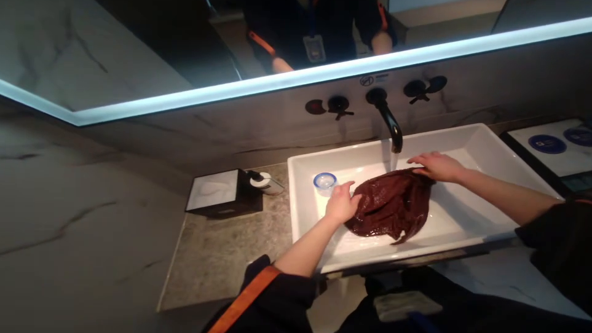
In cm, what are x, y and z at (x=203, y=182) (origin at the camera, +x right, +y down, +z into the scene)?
(-26.4, 6.3, 69.6)

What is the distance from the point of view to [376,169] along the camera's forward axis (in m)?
0.610

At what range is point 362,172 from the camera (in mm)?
621

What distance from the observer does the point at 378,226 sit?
19.33 inches

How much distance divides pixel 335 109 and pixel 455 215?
0.496m

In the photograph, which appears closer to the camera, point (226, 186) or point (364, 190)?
point (364, 190)

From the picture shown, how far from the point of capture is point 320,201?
64.6 centimetres

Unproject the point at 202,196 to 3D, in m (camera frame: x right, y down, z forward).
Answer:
(-0.251, 0.112, 0.653)

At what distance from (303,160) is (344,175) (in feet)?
0.499

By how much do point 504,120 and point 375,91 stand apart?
596 millimetres

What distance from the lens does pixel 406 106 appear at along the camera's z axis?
0.503 meters

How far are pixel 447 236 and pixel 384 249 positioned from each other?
0.558ft

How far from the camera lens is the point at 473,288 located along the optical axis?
83.9 cm

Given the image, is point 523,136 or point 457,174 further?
point 523,136

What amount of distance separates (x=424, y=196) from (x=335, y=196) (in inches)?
10.00

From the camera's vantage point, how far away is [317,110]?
1.735ft

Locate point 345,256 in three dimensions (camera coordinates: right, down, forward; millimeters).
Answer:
(119, 293, 476)

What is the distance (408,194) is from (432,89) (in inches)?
15.11

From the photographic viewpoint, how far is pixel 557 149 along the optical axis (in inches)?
15.82

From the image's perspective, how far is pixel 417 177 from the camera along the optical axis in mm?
459
